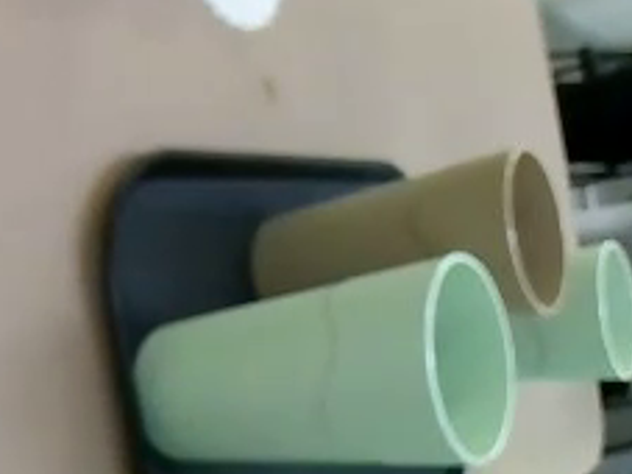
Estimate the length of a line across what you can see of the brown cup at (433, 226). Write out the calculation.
True size: about 15.8 cm
Endpoints: (279, 217), (565, 235)
Apparent size = sqrt((565 - 279)^2 + (235 - 217)^2) = 287 px
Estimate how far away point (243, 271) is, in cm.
55.3
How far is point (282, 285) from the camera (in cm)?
54.9
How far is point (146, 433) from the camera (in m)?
0.468
